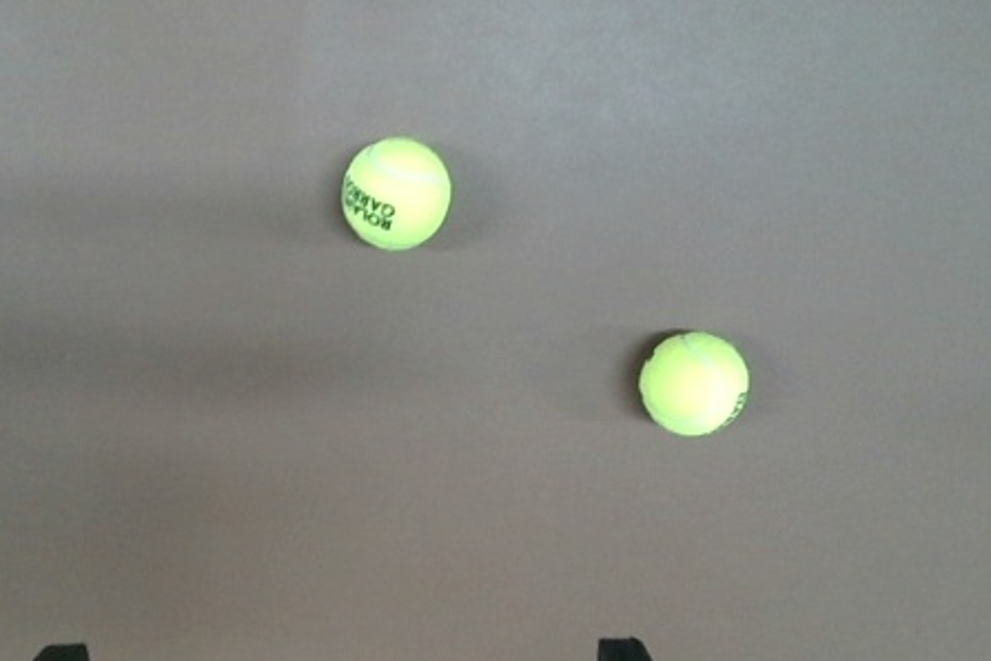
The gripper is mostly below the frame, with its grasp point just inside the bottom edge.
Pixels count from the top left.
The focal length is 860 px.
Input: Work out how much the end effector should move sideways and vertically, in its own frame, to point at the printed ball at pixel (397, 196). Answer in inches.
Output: Move 0.5 in right and 4.2 in up.
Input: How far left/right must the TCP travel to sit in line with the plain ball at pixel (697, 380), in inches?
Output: Probably 7.9 in right.
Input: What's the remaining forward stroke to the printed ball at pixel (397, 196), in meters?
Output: Looks like 0.362 m.
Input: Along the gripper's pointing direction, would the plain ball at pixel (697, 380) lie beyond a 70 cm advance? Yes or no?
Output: No
